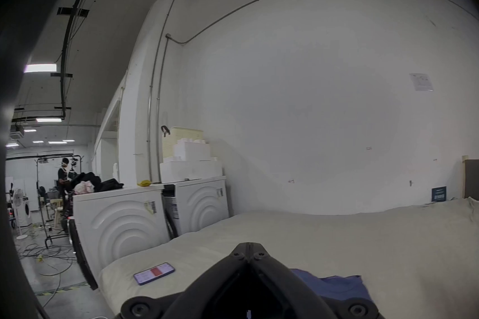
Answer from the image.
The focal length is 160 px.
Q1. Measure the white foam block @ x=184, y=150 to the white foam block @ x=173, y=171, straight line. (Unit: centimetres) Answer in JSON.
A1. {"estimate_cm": 20.9}

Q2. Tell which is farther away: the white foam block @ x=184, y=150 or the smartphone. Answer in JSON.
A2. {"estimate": "white foam block"}

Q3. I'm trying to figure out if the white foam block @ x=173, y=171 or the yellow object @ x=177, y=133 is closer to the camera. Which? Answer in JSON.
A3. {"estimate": "white foam block"}

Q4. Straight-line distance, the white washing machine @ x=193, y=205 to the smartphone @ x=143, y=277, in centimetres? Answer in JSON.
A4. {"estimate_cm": 70.9}

